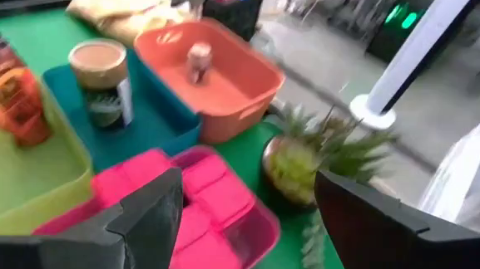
Operator: Which one is less far from the gripper tips: the potted plant at (x=310, y=160) or the pink tray at (x=207, y=219)? Reply in plain English.
Robot: I'd say the pink tray.
